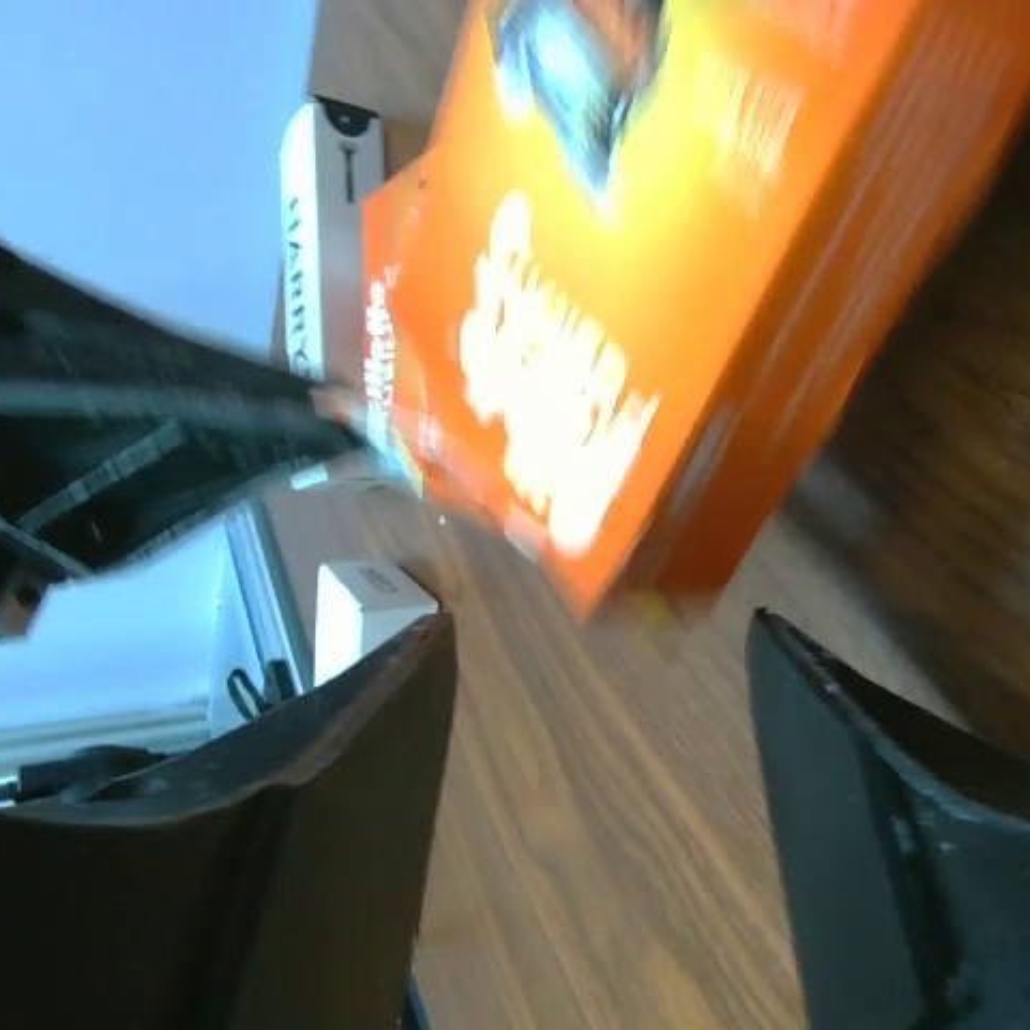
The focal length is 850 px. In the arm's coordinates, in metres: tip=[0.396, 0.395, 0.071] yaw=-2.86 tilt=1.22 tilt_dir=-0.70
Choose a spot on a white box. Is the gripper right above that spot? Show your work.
White box: pixel (368, 599)
Where the gripper would land: (808, 616)
Gap right in the picture ≈ -0.208 m
Gap up in the picture ≈ -0.007 m (measured in the arm's xy plane; from this camera angle, the point appears above the landing spot)
Picture right, in the arm's axes = (cos(yaw), sin(yaw)) = (cos(-2.86), sin(-2.86)) = (-0.961, -0.278)
Picture up, in the arm's axes = (-sin(yaw), cos(yaw)) = (0.278, -0.961)
Move = gap right · picture right + gap up · picture up = -0.208 · (-0.961, -0.278) + (-0.007) · (0.278, -0.961) = (0.198, 0.065) m
Target = tip + move = (0.396, 0.395) + (0.198, 0.065) = (0.594, 0.460) m
Length of the move = √(0.198² + 0.065²) = 0.208 m
Lined up (within 0.02 m)? 0.208 ≥ 0.02, so no
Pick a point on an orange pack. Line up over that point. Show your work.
Orange pack: pixel (692, 202)
Where the gripper would land: (808, 616)
Gap right in the picture ≈ 0.042 m (measured in the arm's xy plane; from this camera angle, the point appears left of the landing spot)
Gap up in the picture ≈ 0.059 m
Picture right, in the arm's axes = (cos(yaw), sin(yaw)) = (cos(-2.86), sin(-2.86)) = (-0.961, -0.278)
Picture up, in the arm's axes = (-sin(yaw), cos(yaw)) = (0.278, -0.961)
Move = gap right · picture right + gap up · picture up = 0.042 · (-0.961, -0.278) + 0.059 · (0.278, -0.961) = (-0.024, -0.068) m
Target = tip + move = (0.396, 0.395) + (-0.024, -0.068) = (0.372, 0.327) m
Length of the move = √((-0.024)² + (-0.068)²) = 0.072 m
Lined up before moving (within 0.02 m)? 0.072 ≥ 0.02, so no
